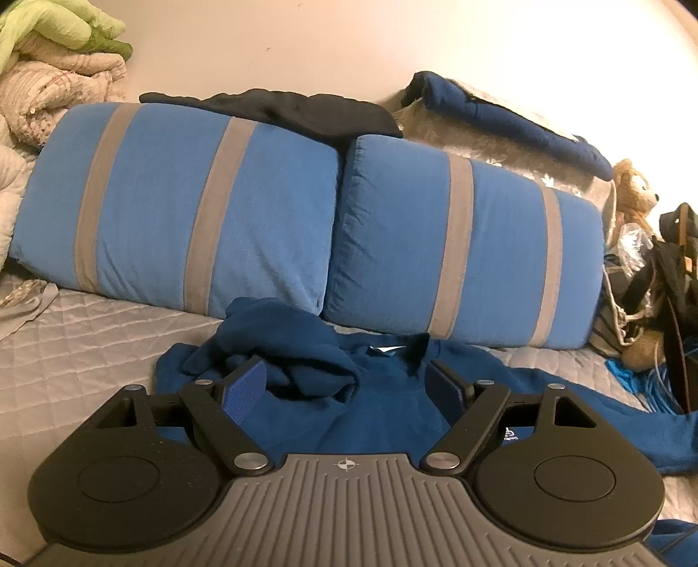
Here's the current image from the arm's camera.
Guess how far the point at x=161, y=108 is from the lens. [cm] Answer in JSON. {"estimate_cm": 36.0}
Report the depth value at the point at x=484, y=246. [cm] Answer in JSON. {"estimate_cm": 44.7}
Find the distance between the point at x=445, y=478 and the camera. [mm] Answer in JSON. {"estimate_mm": 53}
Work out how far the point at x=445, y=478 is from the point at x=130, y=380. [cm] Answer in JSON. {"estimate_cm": 32.8}
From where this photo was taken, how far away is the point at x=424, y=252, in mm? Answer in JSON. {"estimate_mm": 440}
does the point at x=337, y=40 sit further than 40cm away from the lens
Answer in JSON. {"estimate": true}
